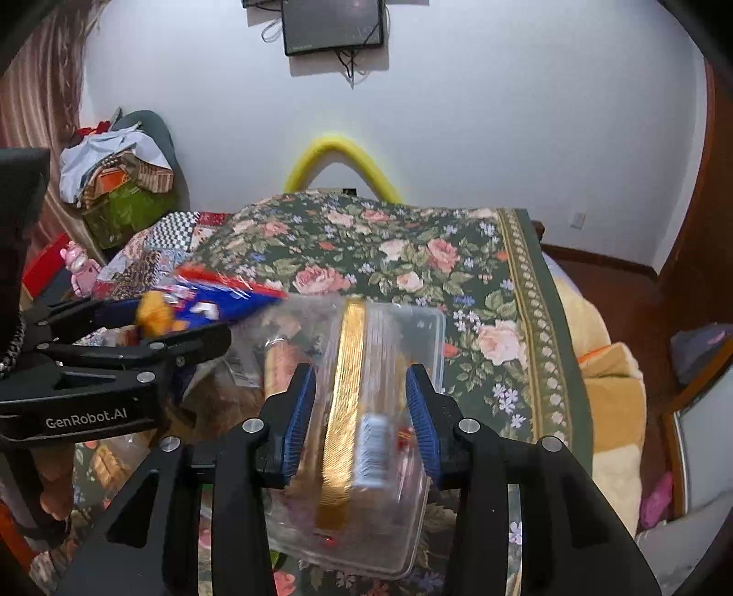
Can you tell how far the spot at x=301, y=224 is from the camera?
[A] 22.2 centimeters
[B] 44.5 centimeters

B

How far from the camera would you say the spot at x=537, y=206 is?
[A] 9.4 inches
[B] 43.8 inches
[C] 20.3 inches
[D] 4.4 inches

B

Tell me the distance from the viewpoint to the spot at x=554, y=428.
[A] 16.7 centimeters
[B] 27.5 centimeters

A

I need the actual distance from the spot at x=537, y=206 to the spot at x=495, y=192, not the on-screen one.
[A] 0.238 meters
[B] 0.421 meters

A

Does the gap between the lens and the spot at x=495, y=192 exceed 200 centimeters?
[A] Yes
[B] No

B

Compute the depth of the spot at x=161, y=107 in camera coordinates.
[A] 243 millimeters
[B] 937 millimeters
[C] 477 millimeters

B

